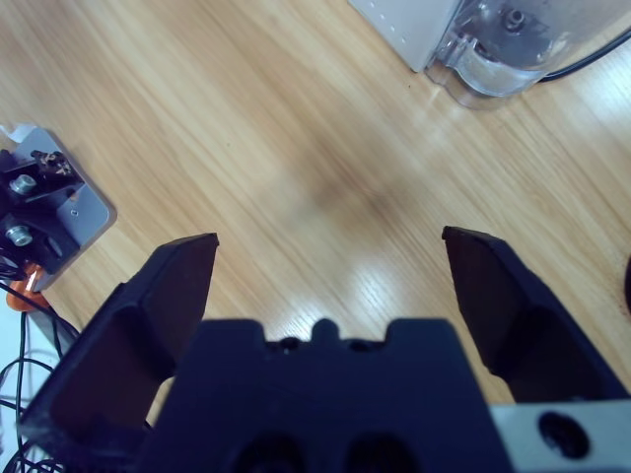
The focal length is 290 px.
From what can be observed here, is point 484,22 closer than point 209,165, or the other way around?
point 484,22

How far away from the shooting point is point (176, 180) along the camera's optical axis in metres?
0.255

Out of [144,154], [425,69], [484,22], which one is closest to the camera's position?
[484,22]

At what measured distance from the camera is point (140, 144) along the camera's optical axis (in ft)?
0.839

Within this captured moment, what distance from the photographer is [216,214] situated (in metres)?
0.255

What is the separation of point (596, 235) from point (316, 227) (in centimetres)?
23.4

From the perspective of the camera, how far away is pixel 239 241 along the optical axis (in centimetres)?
25.5

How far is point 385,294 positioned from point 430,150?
0.126 metres

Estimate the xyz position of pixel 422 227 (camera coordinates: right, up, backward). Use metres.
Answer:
(0.083, 0.020, -0.247)

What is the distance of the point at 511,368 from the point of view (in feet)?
0.274

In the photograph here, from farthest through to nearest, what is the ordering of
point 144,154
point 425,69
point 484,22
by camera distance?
1. point 144,154
2. point 425,69
3. point 484,22

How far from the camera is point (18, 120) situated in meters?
0.261

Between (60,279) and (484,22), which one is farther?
(60,279)

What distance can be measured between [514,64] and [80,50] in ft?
1.156

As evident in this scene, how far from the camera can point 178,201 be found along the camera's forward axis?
256 mm

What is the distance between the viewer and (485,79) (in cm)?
20.5

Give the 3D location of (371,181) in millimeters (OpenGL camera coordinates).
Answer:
(40, 58, -247)

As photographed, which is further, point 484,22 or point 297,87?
point 297,87

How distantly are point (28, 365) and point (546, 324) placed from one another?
412 millimetres

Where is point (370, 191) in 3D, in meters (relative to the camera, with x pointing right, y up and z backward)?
(0.039, 0.050, -0.248)

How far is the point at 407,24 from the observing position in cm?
20.4

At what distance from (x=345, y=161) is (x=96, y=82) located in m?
0.233

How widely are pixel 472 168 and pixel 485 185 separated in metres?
0.018
